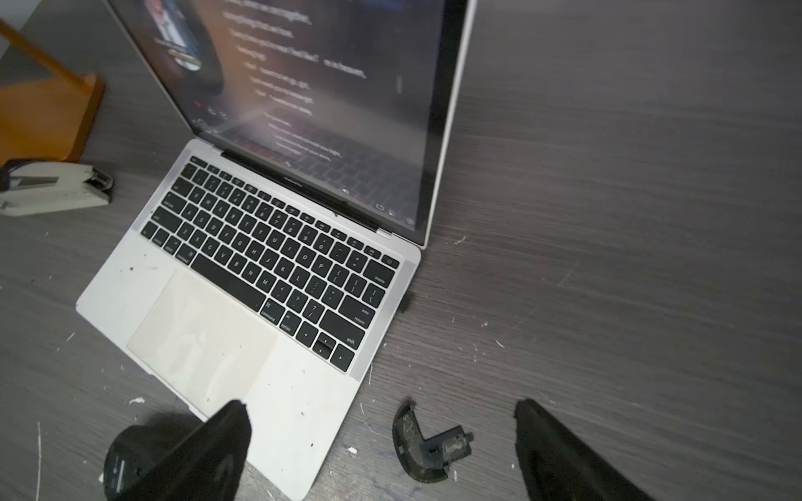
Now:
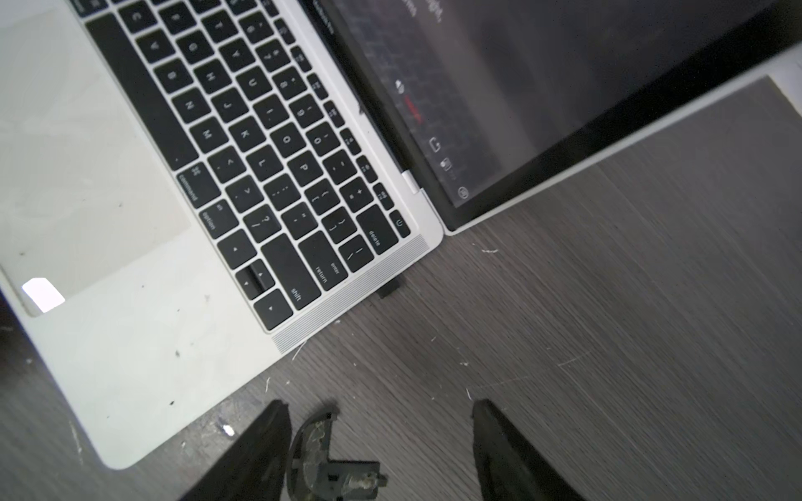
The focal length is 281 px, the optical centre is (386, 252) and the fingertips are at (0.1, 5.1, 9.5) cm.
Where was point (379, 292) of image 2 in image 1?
[400, 310]
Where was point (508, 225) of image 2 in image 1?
[463, 216]
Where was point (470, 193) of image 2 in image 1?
[414, 216]
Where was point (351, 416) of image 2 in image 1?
[424, 402]
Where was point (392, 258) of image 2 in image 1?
[396, 285]
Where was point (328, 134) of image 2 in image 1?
[324, 239]
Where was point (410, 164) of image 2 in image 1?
[378, 224]
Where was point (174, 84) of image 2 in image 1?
[239, 267]
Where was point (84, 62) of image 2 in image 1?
[197, 285]
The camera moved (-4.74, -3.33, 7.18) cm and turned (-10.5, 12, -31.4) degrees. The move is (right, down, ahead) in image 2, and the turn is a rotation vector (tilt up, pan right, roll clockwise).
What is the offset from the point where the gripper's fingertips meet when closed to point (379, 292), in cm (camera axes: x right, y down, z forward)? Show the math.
Match in image 1: (400, 310)
Lens distortion: small
Without the rotation = (400, 310) rotated by (10.5, -12, 31.4) degrees = (325, 244)
Shift in x = 325 - 379 = -54 px
Pixels from centre = 325 - 386 = -61 px
Depth = (focal length × move right - pixels from centre × move ahead) / shift = (281 × (-4.74) - (-61) × 7.18) / (-54) = (-1331.94 - (-437.98)) / (-54) = -893.96 / (-54) = 16.6 cm
Right of the camera ≈ -0.4 cm
Down from the camera ≈ 2.2 cm
Offset = (right, down, depth) - fingertips = (-0.4, 2.2, 16.6) - (0.1, 5.1, 9.5) = (-0.5, -2.9, 7.1) cm
Between the fingers? no
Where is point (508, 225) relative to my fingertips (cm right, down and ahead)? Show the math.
Match in image 1: (463, 216)
Lens distortion: small
Without the rotation = (463, 216) rotated by (10.5, -12, 31.4) degrees = (427, 197)
Shift in x = 427 - 508 = -81 px
Pixels from centre = 427 - 386 = 41 px
Depth = (focal length × move right - pixels from centre × move ahead) / shift = (281 × (-4.74) - 41 × 7.18) / (-81) = (-1331.94 - 294.38) / (-81) = -1626.32 / (-81) = 20.1 cm
Right of the camera = (x - centre x) × depth / focal length = (508 - 386) × 20.1 / 281 = 8.7 cm
Down from the camera = (y - centre y) × depth / focal length = (225 - 252) × 20.1 / 281 = -1.9 cm
Offset = (right, down, depth) - fingertips = (8.7, -1.9, 20.1) - (0.1, 5.1, 9.5) = (8.6, -7.0, 10.6) cm
Between the fingers? no
